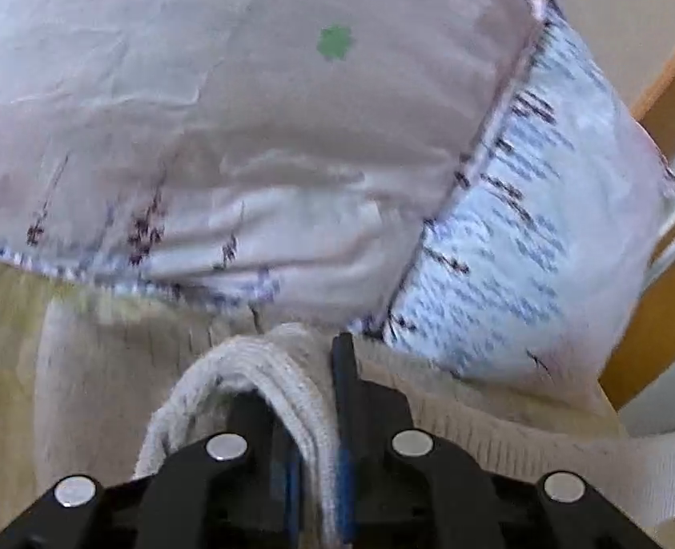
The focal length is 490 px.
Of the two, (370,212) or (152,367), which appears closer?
(152,367)

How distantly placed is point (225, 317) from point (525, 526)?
29.5 cm

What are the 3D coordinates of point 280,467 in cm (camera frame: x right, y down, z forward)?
(-1.0, 3.4, 8.2)

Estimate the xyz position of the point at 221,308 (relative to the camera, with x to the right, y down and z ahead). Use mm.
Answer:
(-83, 25, 347)

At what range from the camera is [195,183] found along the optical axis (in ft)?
0.91

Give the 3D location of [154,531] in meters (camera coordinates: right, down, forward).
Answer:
(-0.026, 0.038, 0.061)

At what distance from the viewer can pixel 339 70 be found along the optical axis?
0.896 feet

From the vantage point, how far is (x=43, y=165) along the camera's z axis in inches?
8.57

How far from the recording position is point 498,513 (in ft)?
0.22

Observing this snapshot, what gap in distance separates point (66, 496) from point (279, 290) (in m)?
0.28

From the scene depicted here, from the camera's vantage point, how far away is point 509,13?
1.106 feet

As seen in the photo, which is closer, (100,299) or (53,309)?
(53,309)

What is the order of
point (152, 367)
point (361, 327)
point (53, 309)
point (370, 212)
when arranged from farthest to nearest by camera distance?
point (361, 327)
point (370, 212)
point (152, 367)
point (53, 309)

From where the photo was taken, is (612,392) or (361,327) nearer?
(361,327)

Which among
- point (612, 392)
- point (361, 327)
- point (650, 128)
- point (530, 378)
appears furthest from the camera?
point (612, 392)

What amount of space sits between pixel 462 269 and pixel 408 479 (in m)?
0.37

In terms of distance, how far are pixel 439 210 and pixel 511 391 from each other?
249 mm

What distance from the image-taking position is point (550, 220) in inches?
17.89

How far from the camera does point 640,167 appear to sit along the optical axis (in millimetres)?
525

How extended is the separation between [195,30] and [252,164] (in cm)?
9.4

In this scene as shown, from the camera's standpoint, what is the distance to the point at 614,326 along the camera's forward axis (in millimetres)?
557

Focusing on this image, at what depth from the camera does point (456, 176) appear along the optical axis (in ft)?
1.40

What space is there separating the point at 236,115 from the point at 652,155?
23.07 inches
